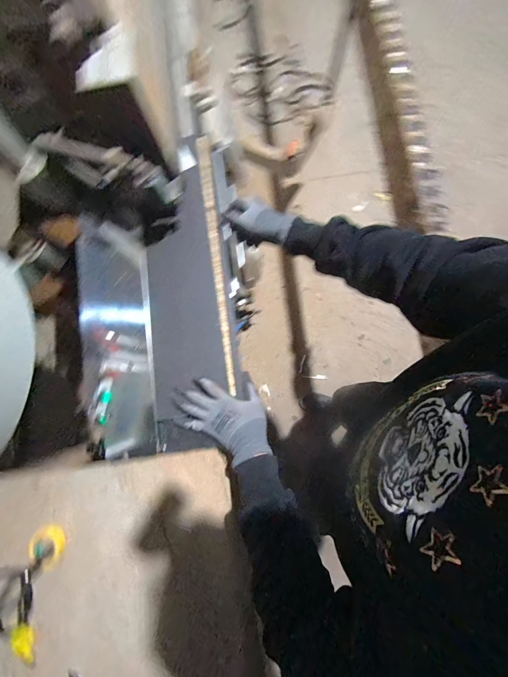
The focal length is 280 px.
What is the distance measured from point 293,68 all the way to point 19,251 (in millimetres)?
1950

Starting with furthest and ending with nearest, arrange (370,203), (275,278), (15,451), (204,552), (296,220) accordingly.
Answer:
(370,203) → (275,278) → (15,451) → (204,552) → (296,220)

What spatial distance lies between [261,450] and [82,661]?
1.718ft

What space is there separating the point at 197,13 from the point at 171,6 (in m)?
0.14

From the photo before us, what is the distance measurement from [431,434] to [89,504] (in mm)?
596

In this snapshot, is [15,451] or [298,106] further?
[298,106]

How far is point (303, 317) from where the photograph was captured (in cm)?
151.8

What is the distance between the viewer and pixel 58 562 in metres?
0.52

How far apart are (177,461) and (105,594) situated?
26.3 cm

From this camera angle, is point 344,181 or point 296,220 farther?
point 344,181

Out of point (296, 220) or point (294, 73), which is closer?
point (296, 220)

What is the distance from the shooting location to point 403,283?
387 millimetres

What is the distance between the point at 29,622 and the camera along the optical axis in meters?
0.52

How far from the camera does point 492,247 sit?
325mm

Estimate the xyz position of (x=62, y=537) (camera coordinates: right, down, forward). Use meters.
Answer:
(-0.362, 0.378, 0.530)

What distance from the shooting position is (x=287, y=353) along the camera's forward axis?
4.929 feet

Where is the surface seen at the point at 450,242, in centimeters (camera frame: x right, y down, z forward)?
(26.0, -12.7, 37.0)

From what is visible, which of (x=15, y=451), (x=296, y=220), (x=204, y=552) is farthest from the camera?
(x=15, y=451)

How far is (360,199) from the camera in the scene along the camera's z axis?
1624mm

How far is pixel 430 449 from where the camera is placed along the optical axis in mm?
261

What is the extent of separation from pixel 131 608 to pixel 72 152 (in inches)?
30.51

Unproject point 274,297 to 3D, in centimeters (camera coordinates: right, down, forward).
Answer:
(10.7, -21.6, 148.0)

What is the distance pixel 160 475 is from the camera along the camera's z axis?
0.54 m
